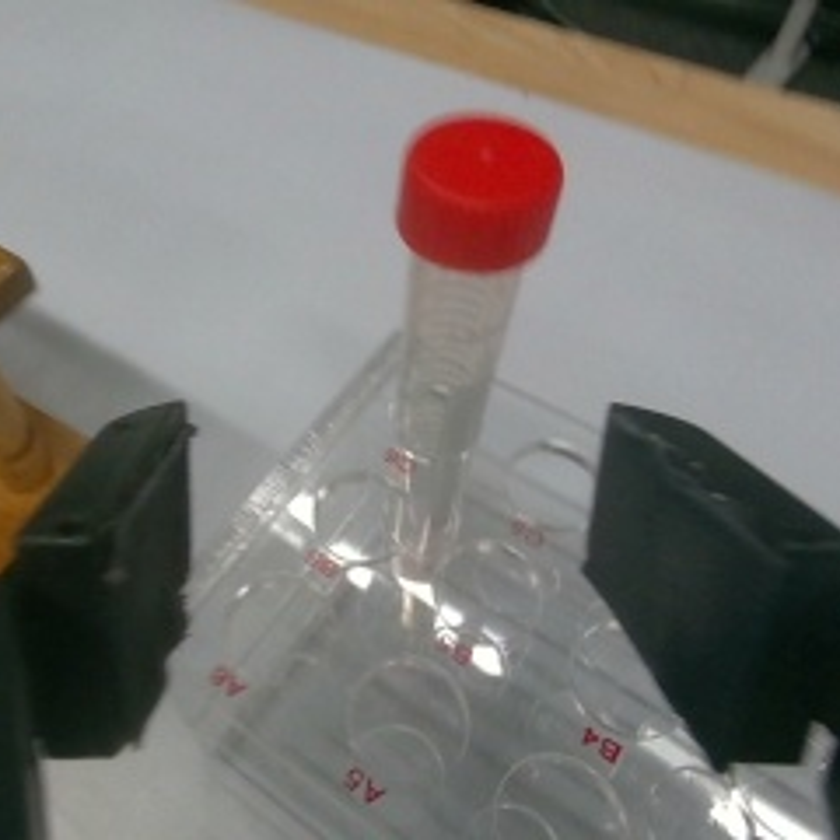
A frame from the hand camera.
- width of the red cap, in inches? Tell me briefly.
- The red cap measures 0.8in across.
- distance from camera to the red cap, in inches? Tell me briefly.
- From the viewpoint of this photo, the red cap is 3.8in away.
